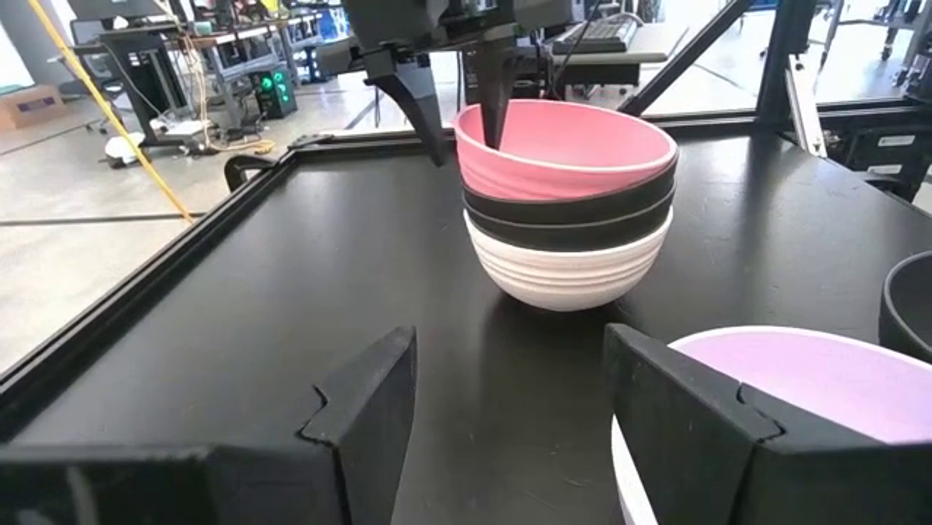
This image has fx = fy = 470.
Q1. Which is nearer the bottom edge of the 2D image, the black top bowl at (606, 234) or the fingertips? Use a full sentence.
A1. The fingertips are closer to the bottom edge than the black top bowl at (606, 234).

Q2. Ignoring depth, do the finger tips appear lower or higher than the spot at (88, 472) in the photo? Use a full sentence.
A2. In the photo, the finger tips appear higher than the spot at (88, 472).

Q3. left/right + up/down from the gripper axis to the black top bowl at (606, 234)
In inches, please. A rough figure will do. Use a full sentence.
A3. To line the gripper up with the black top bowl at (606, 234) in its own frame, it should move 3 inches right and 1 inch down.

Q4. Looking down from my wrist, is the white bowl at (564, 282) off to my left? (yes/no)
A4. no

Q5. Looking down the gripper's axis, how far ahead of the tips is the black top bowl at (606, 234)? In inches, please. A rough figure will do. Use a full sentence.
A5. Moving straight along its axis, the tool tip reaches the level of the black top bowl at (606, 234) after 7 inches.

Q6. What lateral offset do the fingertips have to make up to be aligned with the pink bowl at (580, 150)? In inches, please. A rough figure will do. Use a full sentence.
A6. The off-center distance of the pink bowl at (580, 150) from the gripper centerline is 3 inches right.

